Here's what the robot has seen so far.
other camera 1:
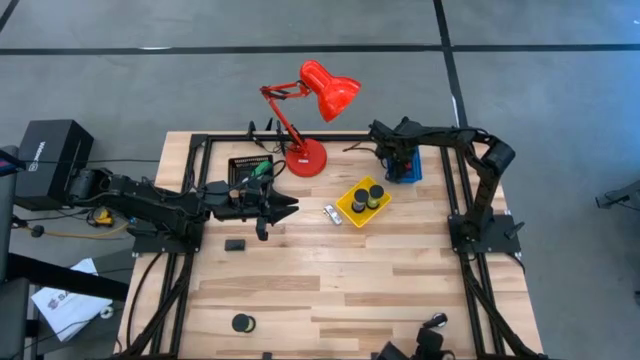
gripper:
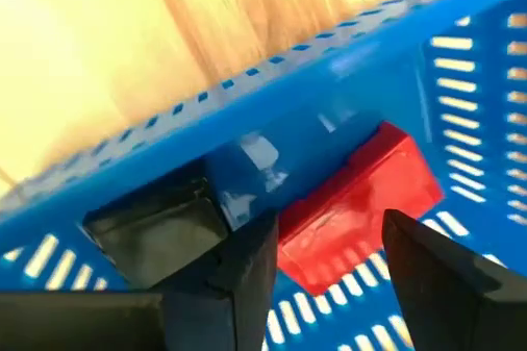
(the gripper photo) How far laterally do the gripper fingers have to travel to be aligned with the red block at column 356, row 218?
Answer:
Right: 9 millimeters.
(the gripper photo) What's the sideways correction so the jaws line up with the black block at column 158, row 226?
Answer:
Left: 48 millimeters.
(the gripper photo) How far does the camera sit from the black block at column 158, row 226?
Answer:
91 millimeters.
